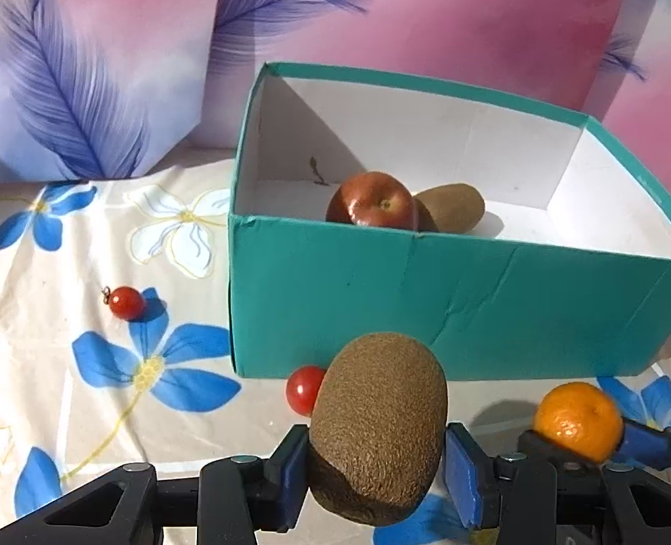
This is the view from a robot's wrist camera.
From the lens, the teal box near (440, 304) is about 9.1 inches away.
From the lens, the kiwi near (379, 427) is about 5.0 inches away.
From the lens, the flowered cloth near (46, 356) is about 10.0 inches away.
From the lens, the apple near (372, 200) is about 12.6 inches away.
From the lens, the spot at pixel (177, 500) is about 3.4 inches away.
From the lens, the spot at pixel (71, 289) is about 11.6 inches away.
